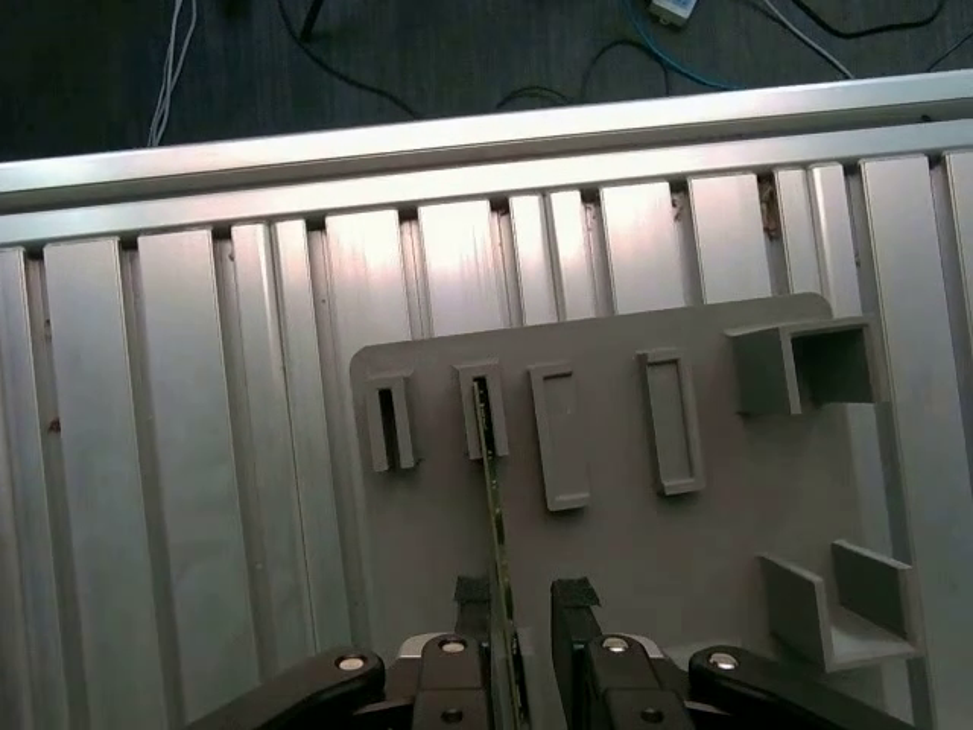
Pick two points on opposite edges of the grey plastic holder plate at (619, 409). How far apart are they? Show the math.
True span ≈ 20.8 cm
Opposite edges: (368, 547), (854, 488)
Span in pixels = sqrt((854 - 368)^2 + (547 - 488)^2) = 490 px
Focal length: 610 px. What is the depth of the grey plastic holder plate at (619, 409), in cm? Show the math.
Distance from the camera = focal length * true span / span in pixels = 610 * 20.8 / 490 = 25.9 cm
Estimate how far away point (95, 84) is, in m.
1.08
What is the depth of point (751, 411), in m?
0.24
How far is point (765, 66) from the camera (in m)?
1.14
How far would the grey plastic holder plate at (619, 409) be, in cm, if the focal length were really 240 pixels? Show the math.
Distance from the camera = focal length * true span / span in pixels = 240 * 20.8 / 490 = 10.2 cm
